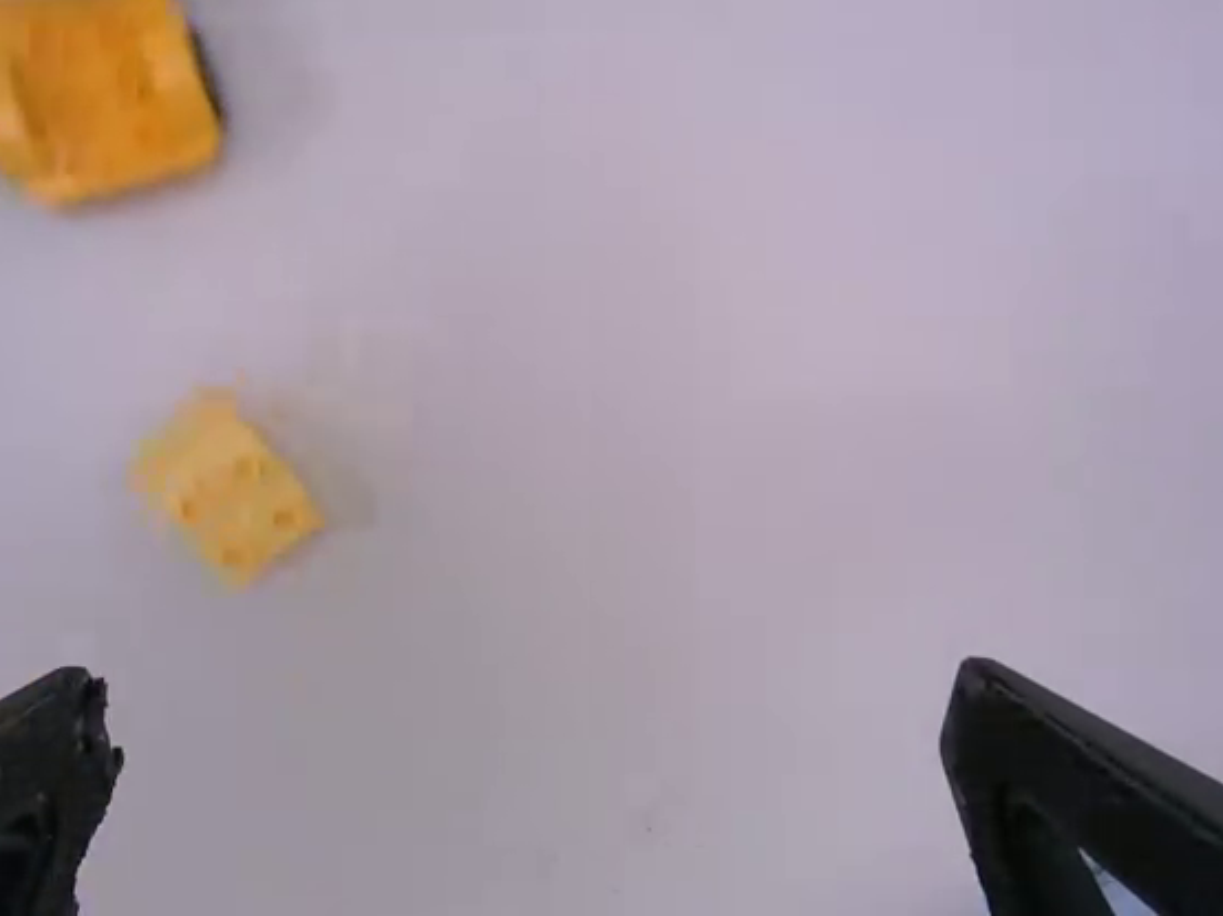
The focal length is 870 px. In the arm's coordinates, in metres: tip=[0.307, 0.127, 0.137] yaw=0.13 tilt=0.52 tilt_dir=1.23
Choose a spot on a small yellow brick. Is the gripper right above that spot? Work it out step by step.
Small yellow brick: pixel (206, 473)
Spot straight below the gripper: (386, 519)
Offset right in the image ~ -0.048 m
Offset up in the image ~ 0.017 m
Image right, in the arm's axes = (cos(yaw), sin(yaw)) = (cos(0.13), sin(0.13)) = (0.992, 0.130)
Image up, in the arm's axes = (-sin(yaw), cos(yaw)) = (-0.130, 0.992)
Move = offset right * image right + offset up * image up = -0.048 * (0.992, 0.130) + 0.017 * (-0.130, 0.992) = (-0.050, 0.011) m
Goal = tip + move = (0.307, 0.127) + (-0.050, 0.011) = (0.257, 0.138) m
Distance to move = sqrt((-0.050)**2 + 0.011**2) = 0.051 m
Lined up (within 0.02 m)? 0.051 >= 0.02, so no
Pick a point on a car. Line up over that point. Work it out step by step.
Car: pixel (84, 89)
Spot straight below the gripper: (386, 519)
Offset right in the image ~ -0.077 m
Offset up in the image ~ 0.115 m
Image right, in the arm's axes = (cos(yaw), sin(yaw)) = (cos(0.13), sin(0.13)) = (0.992, 0.130)
Image up, in the arm's axes = (-sin(yaw), cos(yaw)) = (-0.130, 0.992)
Move = offset right * image right + offset up * image up = -0.077 * (0.992, 0.130) + 0.115 * (-0.130, 0.992) = (-0.091, 0.104) m
Goal = tip + move = (0.307, 0.127) + (-0.091, 0.104) = (0.216, 0.231) m
Distance to move = sqrt((-0.091)**2 + 0.104**2) = 0.138 m
Lined up before moving (within 0.02 m)? 0.138 >= 0.02, so no
